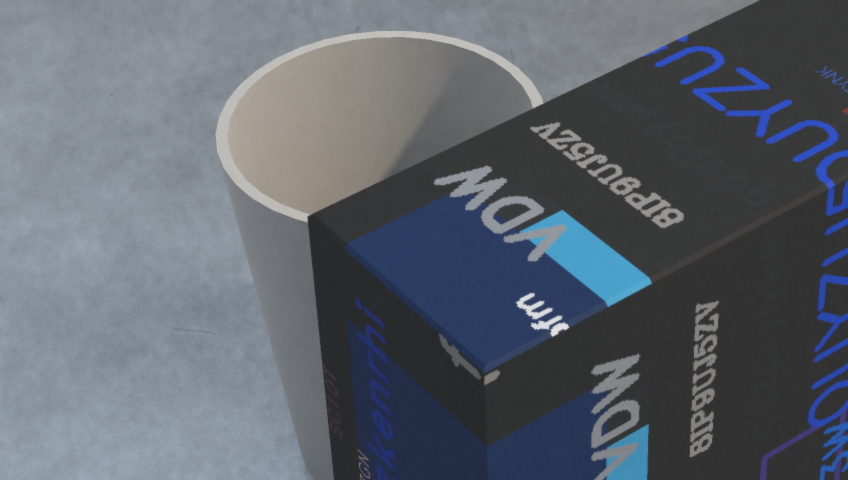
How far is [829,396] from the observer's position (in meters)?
0.442

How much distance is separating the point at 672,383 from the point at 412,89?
0.220 meters

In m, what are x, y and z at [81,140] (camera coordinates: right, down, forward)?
(-0.116, -0.034, 0.760)

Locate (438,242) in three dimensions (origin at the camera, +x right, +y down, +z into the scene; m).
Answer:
(0.003, 0.000, 0.397)

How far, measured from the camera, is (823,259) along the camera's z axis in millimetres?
416

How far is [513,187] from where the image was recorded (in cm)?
40.9

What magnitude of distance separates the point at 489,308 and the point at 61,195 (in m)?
0.378

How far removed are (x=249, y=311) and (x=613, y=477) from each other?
292 millimetres

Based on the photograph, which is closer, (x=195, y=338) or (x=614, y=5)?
(x=195, y=338)

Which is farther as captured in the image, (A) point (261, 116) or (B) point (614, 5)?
(B) point (614, 5)

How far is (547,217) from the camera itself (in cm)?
40.1

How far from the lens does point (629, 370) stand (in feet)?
1.302

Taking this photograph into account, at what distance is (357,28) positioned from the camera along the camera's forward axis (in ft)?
2.640

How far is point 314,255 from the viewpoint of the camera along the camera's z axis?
0.411 metres

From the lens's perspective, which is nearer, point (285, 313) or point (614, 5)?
point (285, 313)

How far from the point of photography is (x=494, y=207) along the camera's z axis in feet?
1.326

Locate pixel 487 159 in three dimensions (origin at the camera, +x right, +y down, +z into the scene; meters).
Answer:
(0.012, -0.015, 0.415)

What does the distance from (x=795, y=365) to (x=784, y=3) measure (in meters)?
0.074

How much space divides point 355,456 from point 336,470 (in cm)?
1.3

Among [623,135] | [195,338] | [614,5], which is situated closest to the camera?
[623,135]

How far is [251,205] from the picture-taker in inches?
21.85

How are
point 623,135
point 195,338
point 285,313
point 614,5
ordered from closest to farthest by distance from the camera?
point 623,135 → point 285,313 → point 195,338 → point 614,5

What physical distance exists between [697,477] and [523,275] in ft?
0.213
